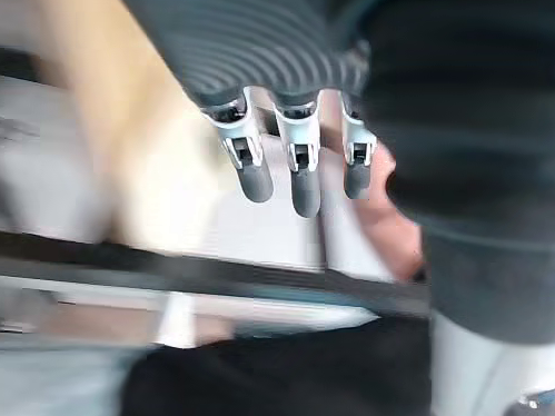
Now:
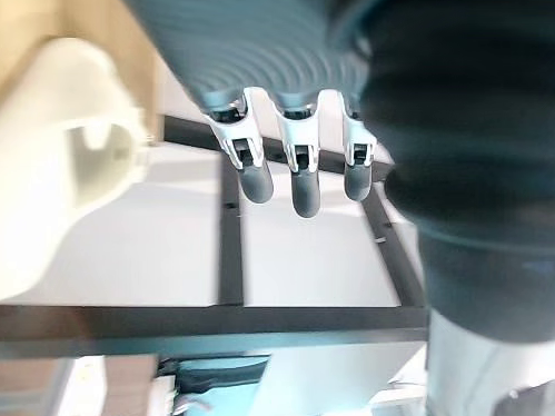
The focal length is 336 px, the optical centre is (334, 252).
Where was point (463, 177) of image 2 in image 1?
on the gripper
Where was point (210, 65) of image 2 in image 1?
on the gripper
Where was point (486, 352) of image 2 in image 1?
on the gripper
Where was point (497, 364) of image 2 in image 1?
on the gripper
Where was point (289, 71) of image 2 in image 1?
on the gripper
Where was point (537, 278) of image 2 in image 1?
on the gripper
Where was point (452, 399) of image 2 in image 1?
on the gripper
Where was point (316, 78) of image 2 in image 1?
on the gripper
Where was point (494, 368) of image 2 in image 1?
on the gripper
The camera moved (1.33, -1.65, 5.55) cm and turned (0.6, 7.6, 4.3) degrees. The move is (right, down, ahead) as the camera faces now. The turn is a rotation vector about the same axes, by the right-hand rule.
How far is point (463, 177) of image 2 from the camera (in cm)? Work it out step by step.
Same point in image 1: it moves with the camera, so can't triangulate
Estimated depth ≈ 4.9 cm
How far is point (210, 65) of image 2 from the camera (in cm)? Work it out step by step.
Same point in image 1: it moves with the camera, so can't triangulate
Estimated depth ≈ 6.3 cm
